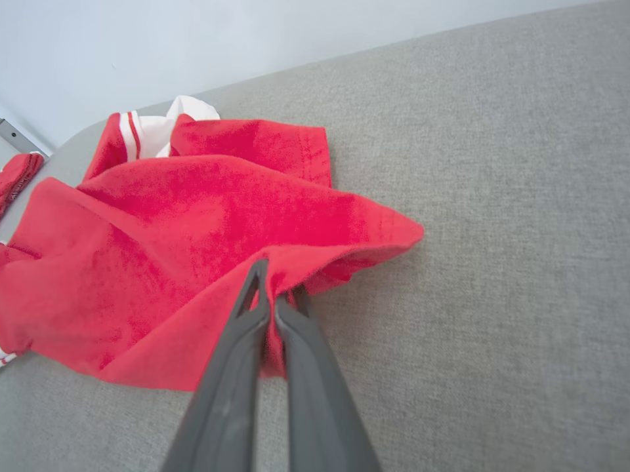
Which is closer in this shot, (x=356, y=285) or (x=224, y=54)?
(x=356, y=285)

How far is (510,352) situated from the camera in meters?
0.125

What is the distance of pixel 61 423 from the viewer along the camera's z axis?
187 millimetres

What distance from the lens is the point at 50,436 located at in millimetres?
183

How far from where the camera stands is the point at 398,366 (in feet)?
0.448

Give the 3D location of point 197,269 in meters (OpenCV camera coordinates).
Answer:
(-0.066, 0.019, 0.176)

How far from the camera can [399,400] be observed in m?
0.130

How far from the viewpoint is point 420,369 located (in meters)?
0.133

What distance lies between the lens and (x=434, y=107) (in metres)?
0.225

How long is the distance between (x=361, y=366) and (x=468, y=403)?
4.2 centimetres

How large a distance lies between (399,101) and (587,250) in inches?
6.07

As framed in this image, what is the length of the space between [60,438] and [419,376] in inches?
8.83

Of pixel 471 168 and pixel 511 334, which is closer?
pixel 511 334

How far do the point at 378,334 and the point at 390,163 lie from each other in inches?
4.22

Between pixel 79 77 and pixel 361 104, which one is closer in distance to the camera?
pixel 361 104

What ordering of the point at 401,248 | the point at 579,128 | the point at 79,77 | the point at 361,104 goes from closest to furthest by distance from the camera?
1. the point at 401,248
2. the point at 579,128
3. the point at 361,104
4. the point at 79,77

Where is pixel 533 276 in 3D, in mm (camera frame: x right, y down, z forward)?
(89, 17, 138)

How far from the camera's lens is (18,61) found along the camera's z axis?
2.048 feet

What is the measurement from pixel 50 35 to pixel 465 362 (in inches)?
31.99

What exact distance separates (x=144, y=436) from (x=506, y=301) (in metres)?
0.193

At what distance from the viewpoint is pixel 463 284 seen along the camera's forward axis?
0.478 feet

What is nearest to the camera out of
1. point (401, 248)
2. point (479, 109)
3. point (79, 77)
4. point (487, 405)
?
point (487, 405)

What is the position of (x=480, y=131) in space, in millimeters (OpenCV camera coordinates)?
(94, -59, 197)
